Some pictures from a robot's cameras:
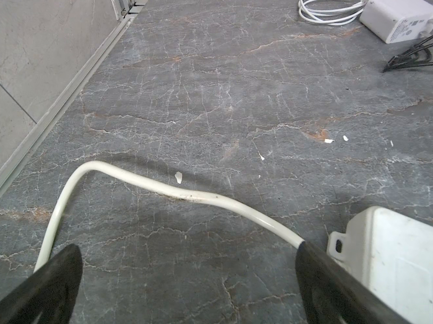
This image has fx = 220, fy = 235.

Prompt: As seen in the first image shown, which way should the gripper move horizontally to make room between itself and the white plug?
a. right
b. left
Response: b

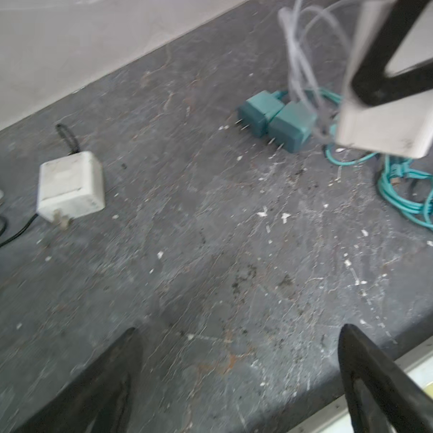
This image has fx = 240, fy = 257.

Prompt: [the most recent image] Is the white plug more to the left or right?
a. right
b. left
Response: b

